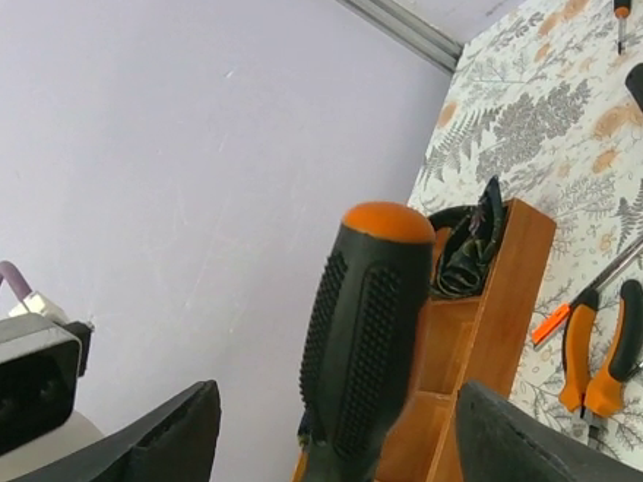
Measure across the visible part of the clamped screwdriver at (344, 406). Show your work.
Physical size: about 2.4 cm
Edge pixels: (302, 398), (397, 418)
Size in the image = sqrt((397 - 302)^2 + (418 - 398)^2) = 97 px
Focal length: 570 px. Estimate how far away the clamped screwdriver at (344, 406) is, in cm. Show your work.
Distance from the camera = focal length * physical size / size in the image = 570 * 2.4 / 97 = 14.1 cm
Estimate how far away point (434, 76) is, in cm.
85.6
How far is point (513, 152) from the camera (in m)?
0.591
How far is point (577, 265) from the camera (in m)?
0.446
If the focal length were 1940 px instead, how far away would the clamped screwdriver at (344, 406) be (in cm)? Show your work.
Distance from the camera = focal length * physical size / size in the image = 1940 * 2.4 / 97 = 48.0 cm
